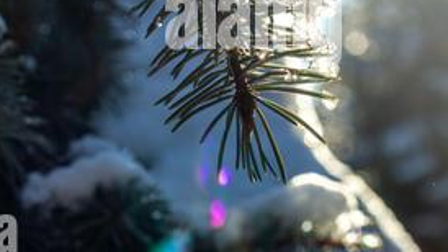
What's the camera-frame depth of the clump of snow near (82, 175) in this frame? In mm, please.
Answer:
731
